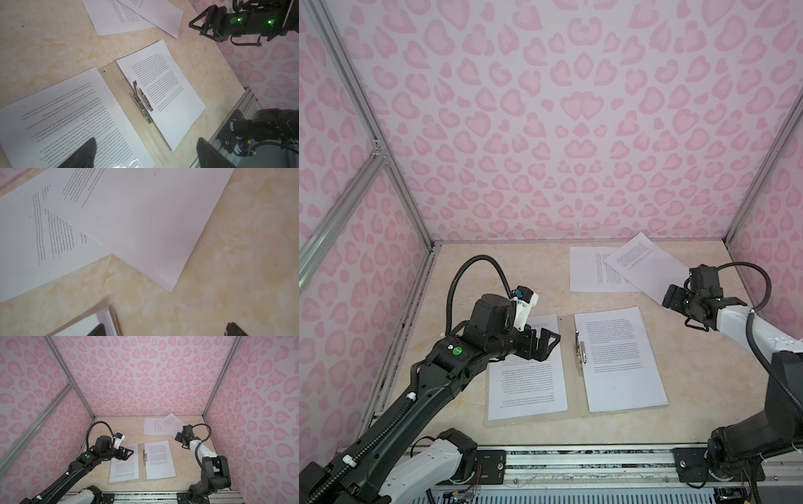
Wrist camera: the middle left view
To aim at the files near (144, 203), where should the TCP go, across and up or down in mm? left 30; up 56
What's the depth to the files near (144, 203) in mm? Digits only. 214
